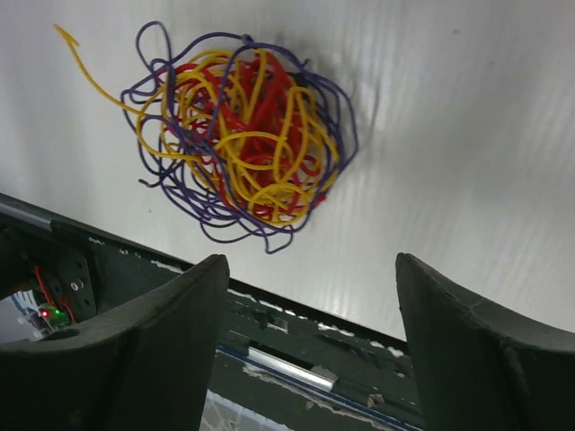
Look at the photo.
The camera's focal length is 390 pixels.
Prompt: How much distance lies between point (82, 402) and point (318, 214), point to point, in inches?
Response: 7

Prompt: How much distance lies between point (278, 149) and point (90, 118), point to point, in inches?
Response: 7

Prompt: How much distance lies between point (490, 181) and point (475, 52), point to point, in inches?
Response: 2

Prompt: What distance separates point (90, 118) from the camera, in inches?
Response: 11

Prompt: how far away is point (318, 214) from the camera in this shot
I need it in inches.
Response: 9

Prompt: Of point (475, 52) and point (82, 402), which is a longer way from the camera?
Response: point (475, 52)

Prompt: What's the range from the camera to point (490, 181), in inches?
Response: 7

